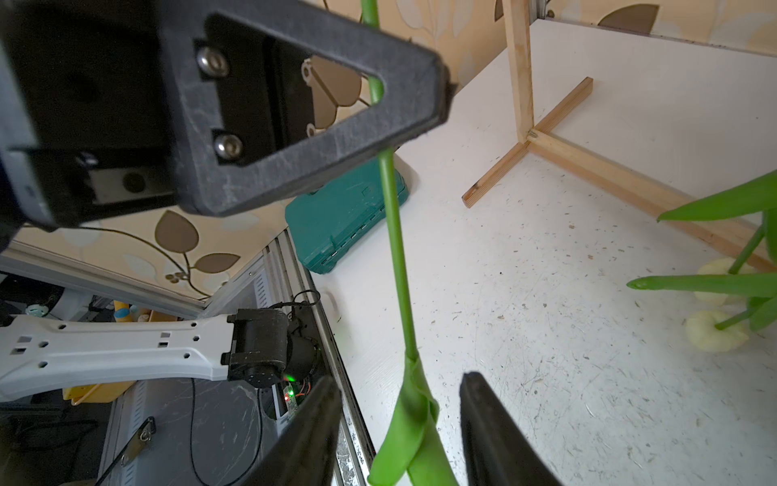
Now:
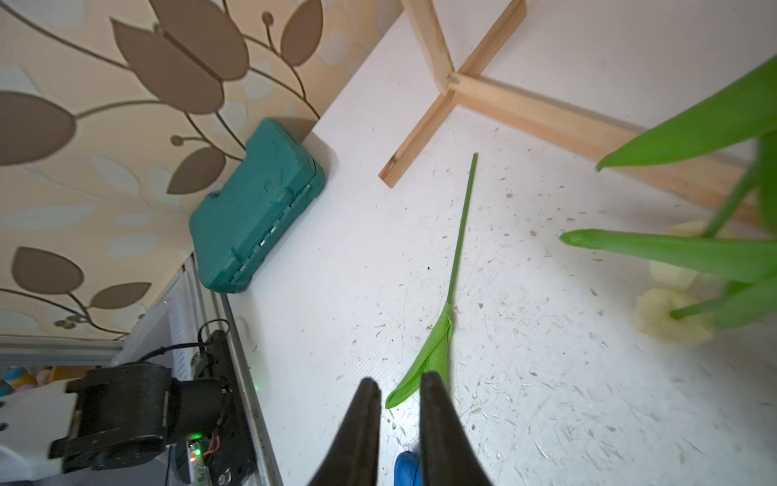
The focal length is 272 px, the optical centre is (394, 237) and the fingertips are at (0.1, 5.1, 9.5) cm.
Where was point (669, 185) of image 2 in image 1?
[700, 235]
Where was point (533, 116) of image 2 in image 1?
[597, 171]
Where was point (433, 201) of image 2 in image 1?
[506, 223]
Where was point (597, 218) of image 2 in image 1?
[642, 253]
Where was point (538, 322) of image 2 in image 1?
[592, 321]
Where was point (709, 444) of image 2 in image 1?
[717, 414]
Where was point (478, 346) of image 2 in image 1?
[541, 334]
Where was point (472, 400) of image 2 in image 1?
[535, 373]
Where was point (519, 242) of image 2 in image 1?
[578, 262]
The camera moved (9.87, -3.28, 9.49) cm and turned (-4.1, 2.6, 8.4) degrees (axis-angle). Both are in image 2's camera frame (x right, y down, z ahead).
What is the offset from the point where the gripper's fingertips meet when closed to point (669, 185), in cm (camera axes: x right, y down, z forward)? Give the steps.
Same point in image 1: (700, 235)
Lens distortion: small, but non-square pixels can throw off triangulation
Estimated depth ≈ 21.0 cm
Right of the camera ≈ 21.3 cm
Down from the camera ≈ -3.7 cm
From the fingertips = (right, down, depth) - fingertips = (21.3, -3.7, 21.0) - (0.1, 5.1, 9.5) = (21.2, -8.8, 11.5) cm
Between the fingers? no
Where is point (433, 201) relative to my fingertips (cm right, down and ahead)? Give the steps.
Same point in image 1: (506, 223)
Lens distortion: small
Without the rotation = (506, 223) rotated by (4.1, -2.6, -8.4) degrees = (488, 189)
Disparity in x = 488 - 433 = 55 px
Pixels from centre = 488 - 394 = 94 px
Depth = (focal length × move right - pixels from centre × move ahead) / disparity = (272 × 9.87 - 94 × 9.49) / 55 = (2684.64 - 892.06) / 55 = 1792.58 / 55 = 32.6 cm
Right of the camera ≈ 4.7 cm
Down from the camera ≈ -4.0 cm
From the fingertips = (right, down, depth) - fingertips = (4.7, -4.0, 32.6) - (0.1, 5.1, 9.5) = (4.6, -9.1, 23.1) cm
Between the fingers? no
